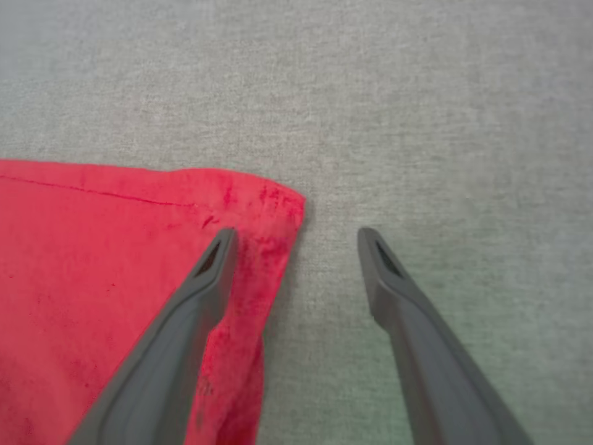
viewer distance to pixel (525,271)	4.1 inches.
camera-to-pixel (50,379) distance	4.9 inches.
line length pixel (50,379) to pixel (525,271)	7.6 inches.
